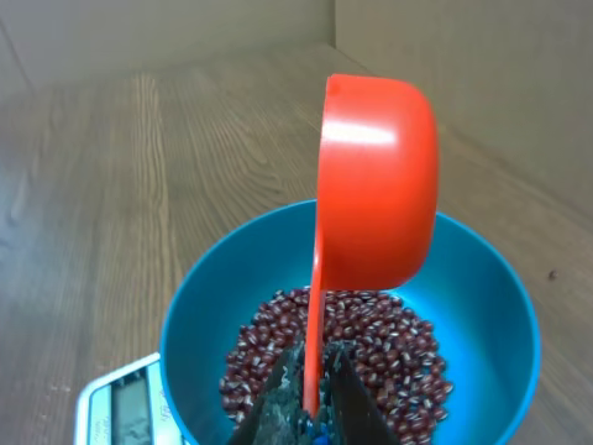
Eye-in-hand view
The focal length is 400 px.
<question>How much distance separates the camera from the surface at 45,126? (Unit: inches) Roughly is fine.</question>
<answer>26 inches.</answer>
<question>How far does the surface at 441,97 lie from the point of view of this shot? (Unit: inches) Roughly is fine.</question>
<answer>21 inches.</answer>
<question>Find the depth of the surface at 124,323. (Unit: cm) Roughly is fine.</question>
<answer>33 centimetres.</answer>
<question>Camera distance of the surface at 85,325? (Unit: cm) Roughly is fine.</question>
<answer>33 centimetres.</answer>
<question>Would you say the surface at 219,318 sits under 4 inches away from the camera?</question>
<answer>Nope.</answer>
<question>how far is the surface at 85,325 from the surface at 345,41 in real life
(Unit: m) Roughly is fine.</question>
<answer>0.70 metres.</answer>
